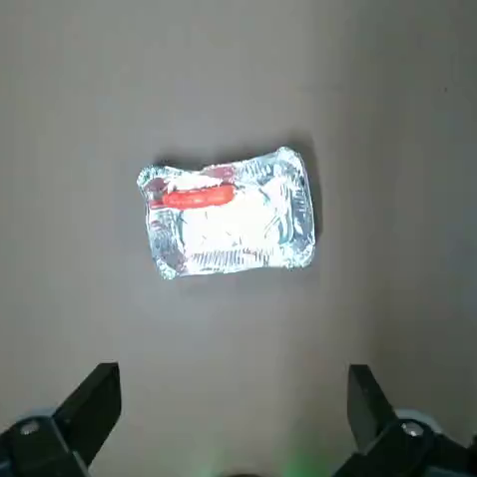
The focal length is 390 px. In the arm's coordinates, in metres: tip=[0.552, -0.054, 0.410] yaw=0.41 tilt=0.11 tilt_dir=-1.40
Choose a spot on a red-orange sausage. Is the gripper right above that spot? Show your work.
Red-orange sausage: pixel (217, 195)
Spot straight below the gripper: (262, 216)
Gap right in the image: about -0.061 m
Gap up in the image: about 0.031 m
Image right, in the arm's axes = (cos(yaw), sin(yaw)) = (cos(0.41), sin(0.41)) = (0.917, 0.399)
Image up, in the arm's axes = (-sin(yaw), cos(yaw)) = (-0.399, 0.917)
Move = gap right * image right + gap up * image up = -0.061 * (0.917, 0.399) + 0.031 * (-0.399, 0.917) = (-0.068, 0.004) m
New position = tip + move = (0.552, -0.054) + (-0.068, 0.004) = (0.484, -0.050) m
Distance to move = sqrt((-0.068)^2 + 0.004^2) = 0.068 m
Lined up (within 0.02 m)? 0.068 >= 0.02, so no
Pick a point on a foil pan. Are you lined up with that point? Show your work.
Foil pan: pixel (240, 215)
Spot straight below the gripper: (262, 216)
Gap right in the image: about -0.029 m
Gap up in the image: about 0.003 m
Image right, in the arm's axes = (cos(yaw), sin(yaw)) = (cos(0.41), sin(0.41)) = (0.917, 0.399)
Image up, in the arm's axes = (-sin(yaw), cos(yaw)) = (-0.399, 0.917)
Move = gap right * image right + gap up * image up = -0.029 * (0.917, 0.399) + 0.003 * (-0.399, 0.917) = (-0.028, -0.009) m
New position = tip + move = (0.552, -0.054) + (-0.028, -0.009) = (0.524, -0.063) m
Distance to move = sqrt((-0.028)^2 + (-0.009)^2) = 0.029 m
Lined up (within 0.02 m)? 0.029 >= 0.02, so no
